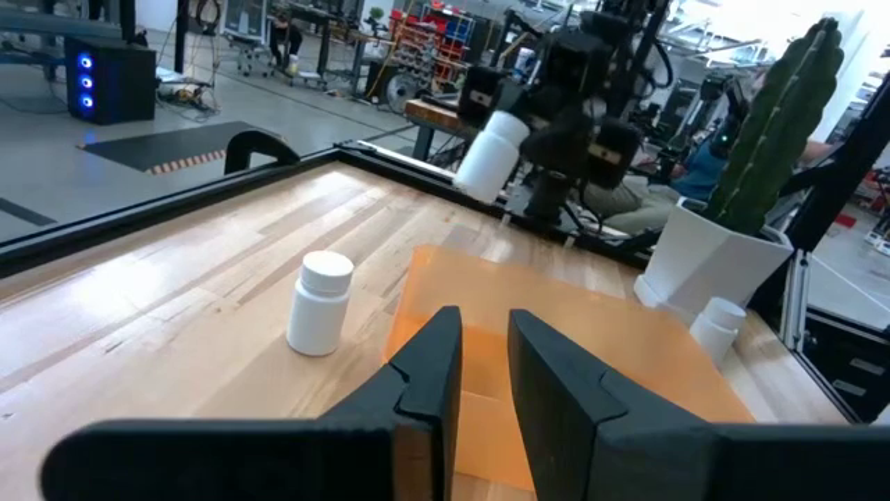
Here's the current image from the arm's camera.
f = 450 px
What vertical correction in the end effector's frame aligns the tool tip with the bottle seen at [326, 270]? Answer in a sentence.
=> Move the gripper 0.061 m down.
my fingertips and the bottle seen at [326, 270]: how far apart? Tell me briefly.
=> Around 0.222 m to the bottle seen at [326, 270].
